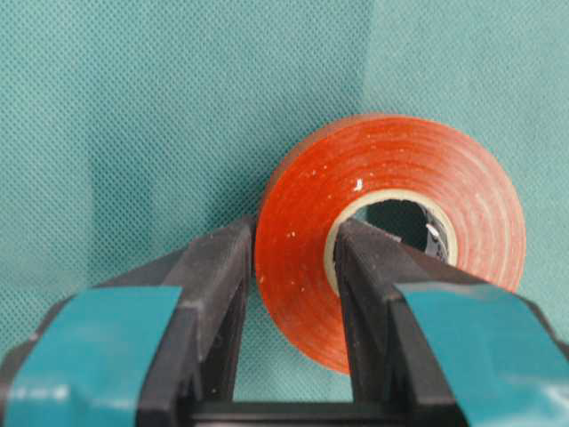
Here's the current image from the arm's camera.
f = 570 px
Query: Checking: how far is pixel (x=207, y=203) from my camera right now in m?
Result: 0.165 metres.
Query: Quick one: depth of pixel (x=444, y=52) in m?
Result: 0.165 metres.
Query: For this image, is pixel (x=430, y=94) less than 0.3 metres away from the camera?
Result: Yes.
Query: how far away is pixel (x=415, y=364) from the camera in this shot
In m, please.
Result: 0.075 metres.
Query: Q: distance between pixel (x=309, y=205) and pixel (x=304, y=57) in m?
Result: 0.046 metres.
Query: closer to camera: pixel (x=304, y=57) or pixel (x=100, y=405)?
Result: Pixel (x=100, y=405).
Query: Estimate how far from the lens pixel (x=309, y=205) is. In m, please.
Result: 0.141 metres.
